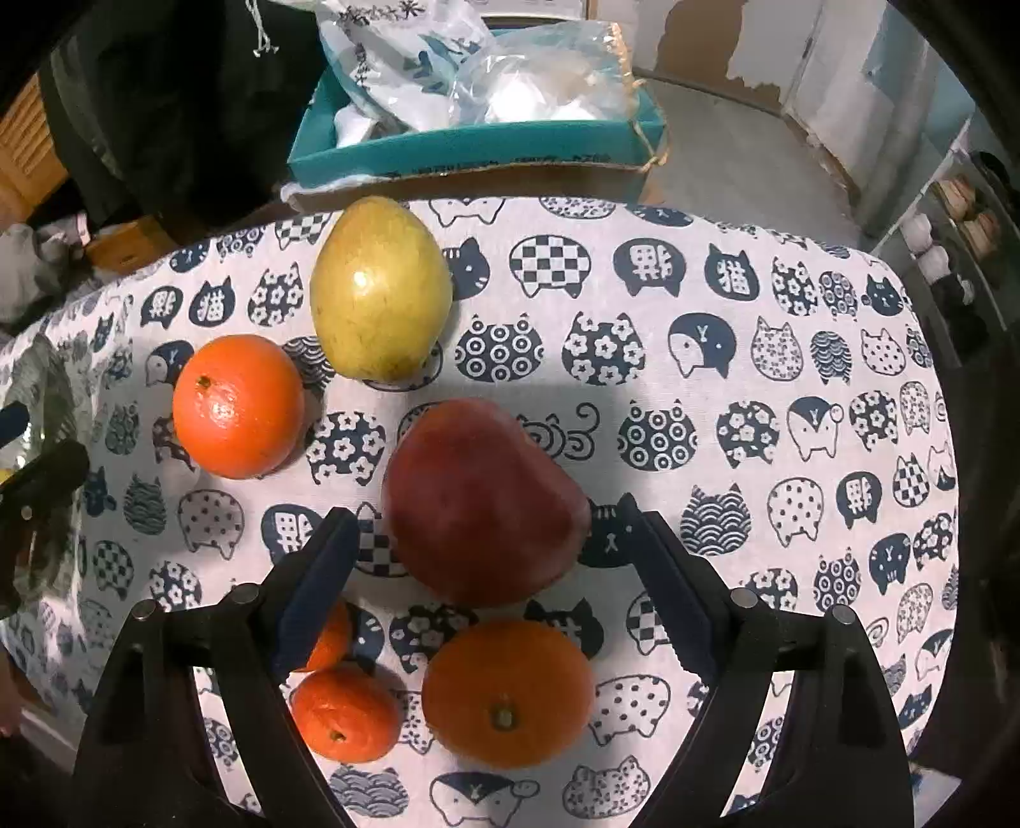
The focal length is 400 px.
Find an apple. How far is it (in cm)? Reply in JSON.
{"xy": [486, 503], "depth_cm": 10.5}
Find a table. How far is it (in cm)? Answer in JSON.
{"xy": [732, 447], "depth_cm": 17.1}
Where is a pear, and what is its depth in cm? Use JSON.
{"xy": [381, 289], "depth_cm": 13.7}
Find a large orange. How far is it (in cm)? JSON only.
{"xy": [507, 690], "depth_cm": 10.2}
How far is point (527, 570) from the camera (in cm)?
11.0
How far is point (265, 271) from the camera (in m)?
0.20
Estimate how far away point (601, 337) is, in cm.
18.5
